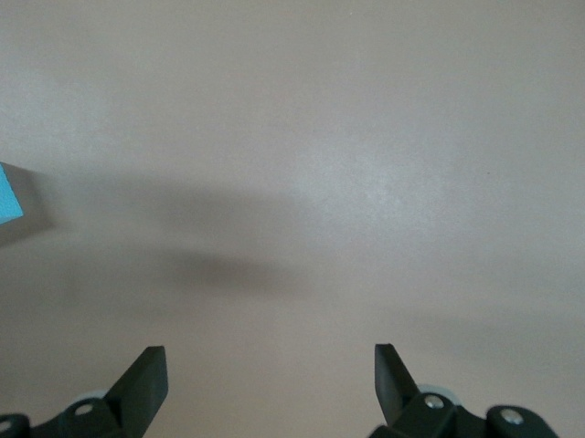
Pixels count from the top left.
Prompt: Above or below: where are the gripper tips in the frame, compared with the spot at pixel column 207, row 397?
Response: The gripper tips appear above the spot at pixel column 207, row 397 in the frame.

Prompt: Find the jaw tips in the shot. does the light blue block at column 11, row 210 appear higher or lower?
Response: In the shot, the light blue block at column 11, row 210 appears higher than the jaw tips.

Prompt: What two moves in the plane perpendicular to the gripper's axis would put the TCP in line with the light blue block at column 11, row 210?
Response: It's 263 millimetres to the left and 49 millimetres up.

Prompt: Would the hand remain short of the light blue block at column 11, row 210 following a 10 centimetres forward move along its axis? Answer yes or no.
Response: yes

